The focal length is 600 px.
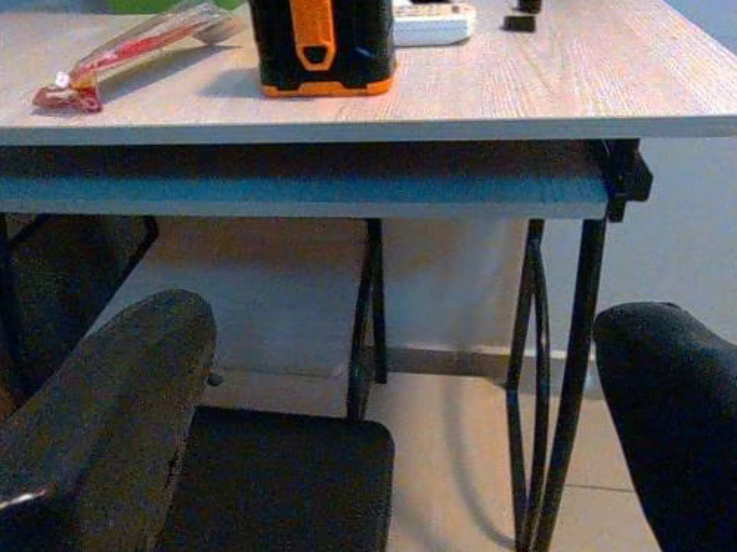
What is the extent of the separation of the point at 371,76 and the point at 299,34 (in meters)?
0.050

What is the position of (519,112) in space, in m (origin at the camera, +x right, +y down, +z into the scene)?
(0.086, -0.093, 0.344)

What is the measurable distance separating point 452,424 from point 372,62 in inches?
29.25

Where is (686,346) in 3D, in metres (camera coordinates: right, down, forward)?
(0.042, 0.009, 0.081)

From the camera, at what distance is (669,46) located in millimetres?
418

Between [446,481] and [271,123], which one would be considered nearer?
[271,123]

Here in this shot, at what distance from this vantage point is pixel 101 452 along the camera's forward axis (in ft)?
0.198

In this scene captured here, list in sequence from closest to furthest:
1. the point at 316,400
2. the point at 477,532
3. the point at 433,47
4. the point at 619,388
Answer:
1. the point at 619,388
2. the point at 433,47
3. the point at 316,400
4. the point at 477,532

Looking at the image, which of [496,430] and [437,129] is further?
[496,430]

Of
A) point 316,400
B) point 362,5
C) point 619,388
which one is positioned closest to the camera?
point 619,388

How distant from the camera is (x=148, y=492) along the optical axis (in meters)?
0.072

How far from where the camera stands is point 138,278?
85.5cm

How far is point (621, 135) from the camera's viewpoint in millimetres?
340

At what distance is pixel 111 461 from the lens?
0.204 ft

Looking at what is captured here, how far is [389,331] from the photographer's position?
3.463 feet

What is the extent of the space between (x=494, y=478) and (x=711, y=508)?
2.986 ft

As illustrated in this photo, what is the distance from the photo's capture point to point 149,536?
0.073m

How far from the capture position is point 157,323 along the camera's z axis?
0.082m

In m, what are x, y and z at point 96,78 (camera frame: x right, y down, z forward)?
(-0.178, -0.129, 0.387)

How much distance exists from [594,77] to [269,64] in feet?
0.670

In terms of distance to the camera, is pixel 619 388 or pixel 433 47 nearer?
pixel 619 388

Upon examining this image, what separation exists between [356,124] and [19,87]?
0.892 ft

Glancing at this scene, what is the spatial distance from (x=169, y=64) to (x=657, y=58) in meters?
0.350
